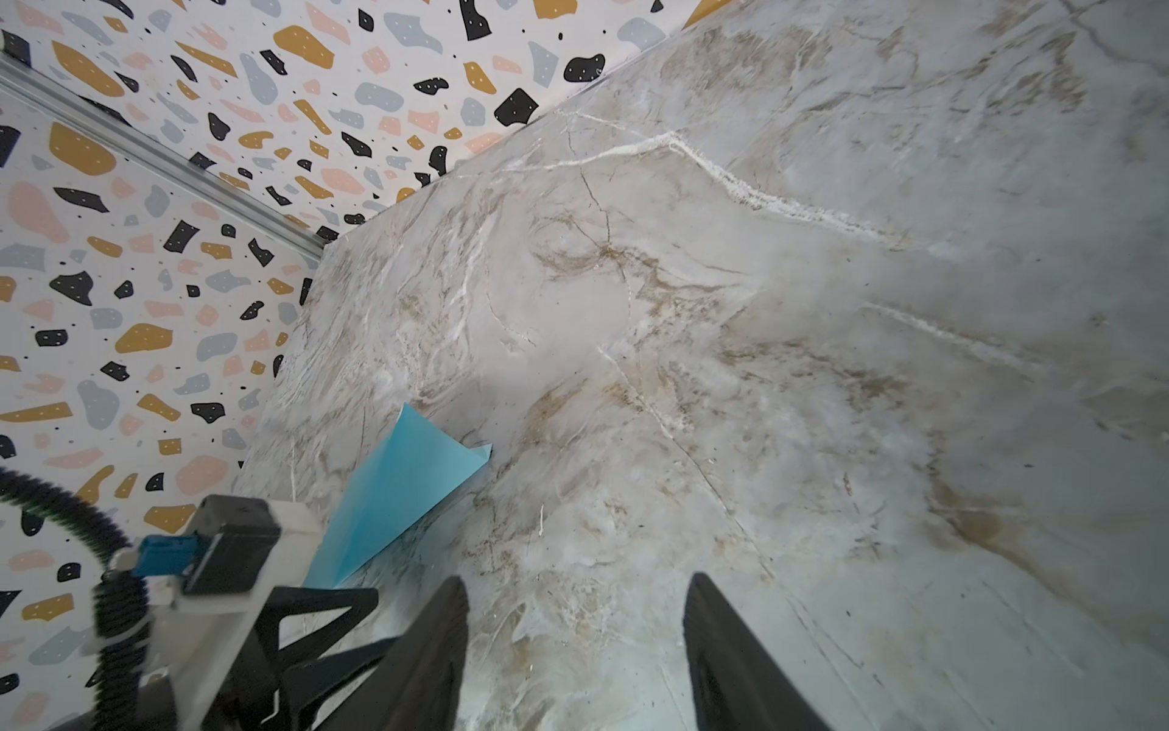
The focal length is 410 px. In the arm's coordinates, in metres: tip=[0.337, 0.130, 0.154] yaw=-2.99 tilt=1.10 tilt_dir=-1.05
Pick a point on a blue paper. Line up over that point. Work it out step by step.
Blue paper: pixel (440, 468)
Going straight down, the gripper lands at: (742, 601)
Error right in the image ≈ -0.209 m
Error up in the image ≈ 0.091 m
Image right, in the arm's axes = (cos(yaw), sin(yaw)) = (cos(-2.99), sin(-2.99)) = (-0.989, -0.151)
Image up, in the arm's axes = (-sin(yaw), cos(yaw)) = (0.151, -0.989)
Move = error right · image right + error up · image up = -0.209 · (-0.989, -0.151) + 0.091 · (0.151, -0.989) = (0.220, -0.058) m
Target = tip + move = (0.337, 0.130) + (0.220, -0.058) = (0.557, 0.072) m
Length of the move = √(0.220² + (-0.058)²) = 0.228 m
Already lined up (within 0.02 m)? 0.228 ≥ 0.02, so no
